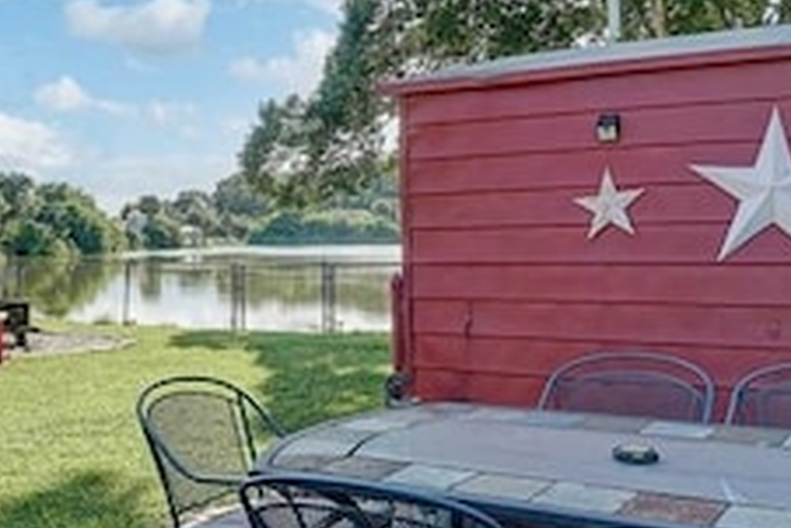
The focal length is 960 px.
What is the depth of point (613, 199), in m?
3.82
